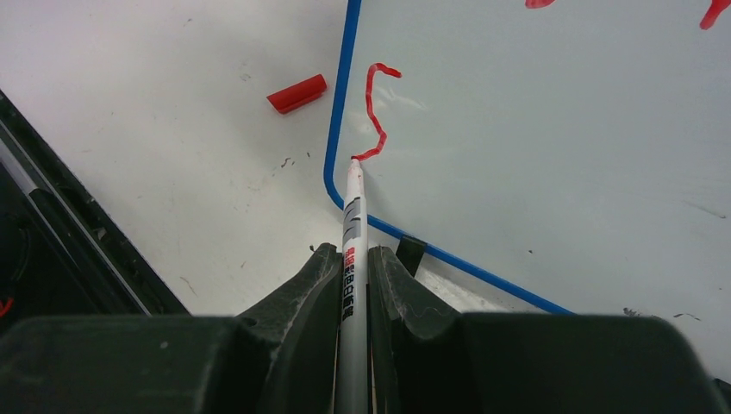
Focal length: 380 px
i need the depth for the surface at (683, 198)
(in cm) About 13.3cm.
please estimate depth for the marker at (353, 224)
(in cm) About 15.2cm.
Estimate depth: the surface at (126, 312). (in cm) About 22.6cm.
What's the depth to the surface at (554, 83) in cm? About 13.6cm.
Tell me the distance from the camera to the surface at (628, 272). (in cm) About 15.3cm.
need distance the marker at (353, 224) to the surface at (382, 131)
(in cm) About 5.3cm.
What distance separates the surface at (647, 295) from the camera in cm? About 15.3cm.
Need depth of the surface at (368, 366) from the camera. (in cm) About 10.0cm.
